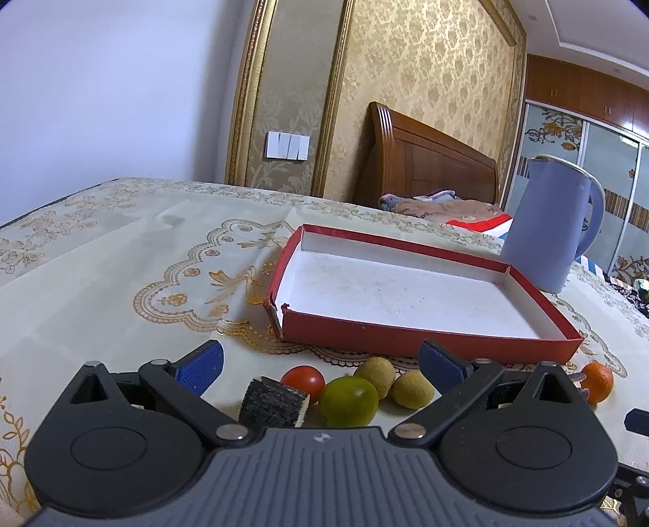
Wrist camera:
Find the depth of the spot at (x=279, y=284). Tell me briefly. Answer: The depth of the spot at (x=279, y=284) is 257 mm.
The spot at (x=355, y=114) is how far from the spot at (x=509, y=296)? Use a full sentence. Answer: As the crow flies, the spot at (x=509, y=296) to the spot at (x=355, y=114) is 1061 mm.
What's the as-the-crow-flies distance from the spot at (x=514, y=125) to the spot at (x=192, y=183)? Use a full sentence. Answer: The segment joining the spot at (x=514, y=125) and the spot at (x=192, y=183) has a length of 3093 mm.
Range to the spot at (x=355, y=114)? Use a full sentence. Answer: From the viewpoint of this photo, the spot at (x=355, y=114) is 1165 mm away.
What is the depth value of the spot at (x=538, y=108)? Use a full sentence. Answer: The spot at (x=538, y=108) lies at roughly 2561 mm from the camera.
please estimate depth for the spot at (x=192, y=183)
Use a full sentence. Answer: The camera sees the spot at (x=192, y=183) at a depth of 659 mm.
